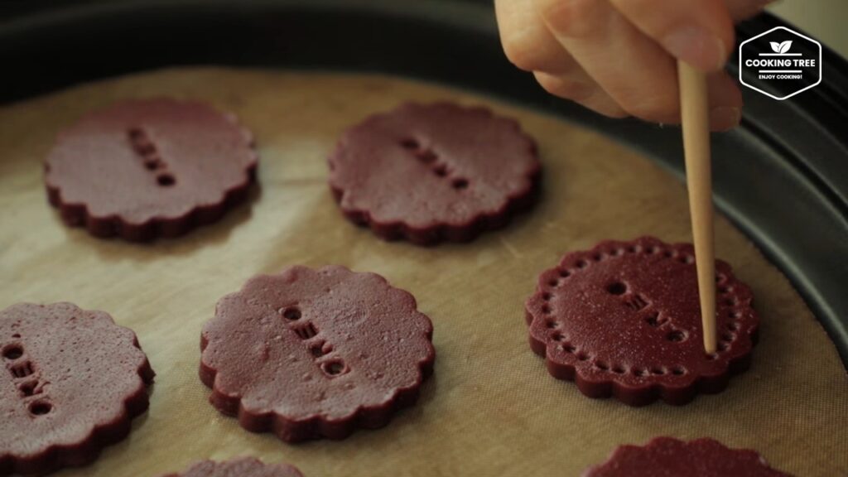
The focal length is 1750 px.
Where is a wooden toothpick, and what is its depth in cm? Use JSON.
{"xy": [701, 189], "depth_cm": 35.2}
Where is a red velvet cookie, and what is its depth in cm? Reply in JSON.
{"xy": [638, 324], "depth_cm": 38.5}
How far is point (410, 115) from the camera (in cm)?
46.0
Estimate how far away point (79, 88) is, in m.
0.490
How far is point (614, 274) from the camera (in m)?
0.400
